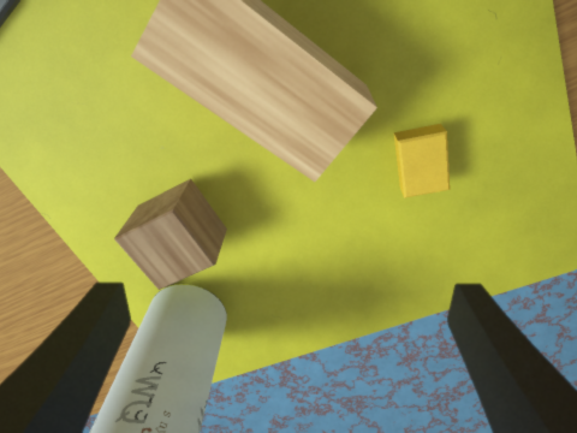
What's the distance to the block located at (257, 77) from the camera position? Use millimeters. Its depth is about 188 mm.
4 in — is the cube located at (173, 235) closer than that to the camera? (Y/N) N
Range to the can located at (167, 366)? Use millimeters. The camera is 237 mm from the can located at (167, 366).
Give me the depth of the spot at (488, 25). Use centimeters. The camera is 21.1 cm from the spot at (488, 25).
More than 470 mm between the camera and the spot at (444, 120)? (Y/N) N
